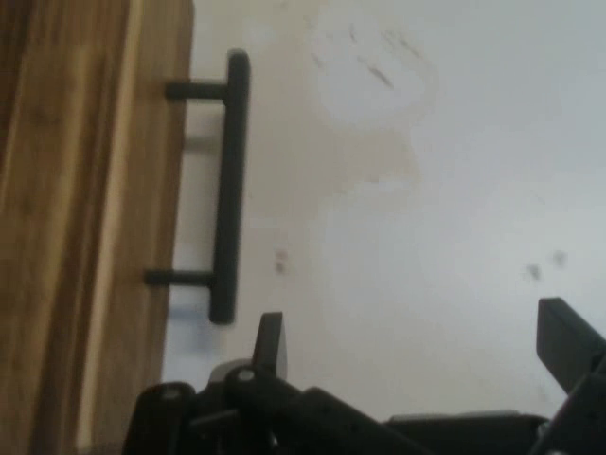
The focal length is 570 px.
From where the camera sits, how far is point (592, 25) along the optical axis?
448 millimetres

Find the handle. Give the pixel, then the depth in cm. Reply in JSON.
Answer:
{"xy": [227, 185], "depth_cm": 35.2}

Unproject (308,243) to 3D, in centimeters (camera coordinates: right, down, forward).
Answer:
(0.3, 1.2, 41.2)

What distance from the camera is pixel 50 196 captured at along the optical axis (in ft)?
0.943

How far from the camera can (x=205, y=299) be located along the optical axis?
404 millimetres

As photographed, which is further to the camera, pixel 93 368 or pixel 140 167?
pixel 140 167

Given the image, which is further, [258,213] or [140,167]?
[258,213]

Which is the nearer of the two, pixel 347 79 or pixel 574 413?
pixel 574 413

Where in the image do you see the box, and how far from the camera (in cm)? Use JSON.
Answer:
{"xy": [67, 219], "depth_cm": 28.4}

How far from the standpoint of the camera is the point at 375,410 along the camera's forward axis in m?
0.381

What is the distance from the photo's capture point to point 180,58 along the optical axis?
0.417 m

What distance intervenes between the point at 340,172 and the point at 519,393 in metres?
0.194

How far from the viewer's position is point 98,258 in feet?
0.940

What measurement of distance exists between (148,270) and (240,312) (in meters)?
0.079

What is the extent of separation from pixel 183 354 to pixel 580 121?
333 mm

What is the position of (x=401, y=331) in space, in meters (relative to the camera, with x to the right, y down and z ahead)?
(0.067, 0.072, 0.393)

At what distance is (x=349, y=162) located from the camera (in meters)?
0.427

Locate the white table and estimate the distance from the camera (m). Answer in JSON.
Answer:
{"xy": [455, 189], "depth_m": 0.417}

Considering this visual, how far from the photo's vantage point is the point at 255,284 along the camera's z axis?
40.6 cm

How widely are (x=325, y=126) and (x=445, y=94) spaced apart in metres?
0.095
